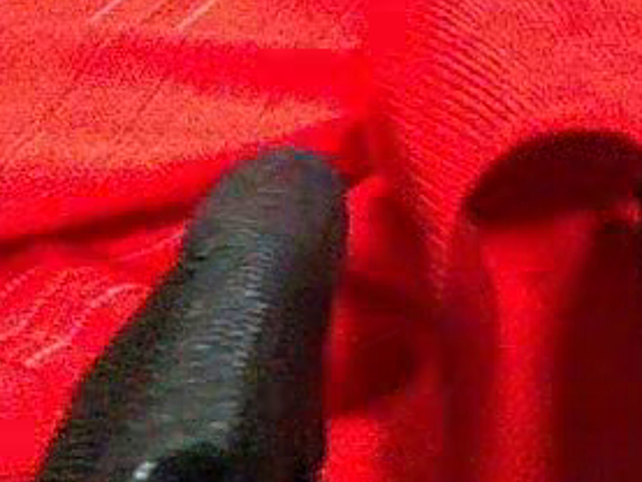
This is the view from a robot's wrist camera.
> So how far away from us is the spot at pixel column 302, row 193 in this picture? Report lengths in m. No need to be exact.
Around 0.09 meters.
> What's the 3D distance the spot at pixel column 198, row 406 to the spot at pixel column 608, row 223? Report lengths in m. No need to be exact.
Around 0.05 meters, point to point.
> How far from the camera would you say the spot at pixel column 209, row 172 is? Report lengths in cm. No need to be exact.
About 12 centimeters from the camera.
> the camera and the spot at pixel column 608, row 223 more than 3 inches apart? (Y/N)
Y
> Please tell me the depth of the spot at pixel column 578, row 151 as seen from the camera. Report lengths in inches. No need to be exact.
Estimated at 4 inches.
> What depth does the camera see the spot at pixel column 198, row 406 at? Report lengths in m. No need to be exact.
I'd say 0.06 meters.
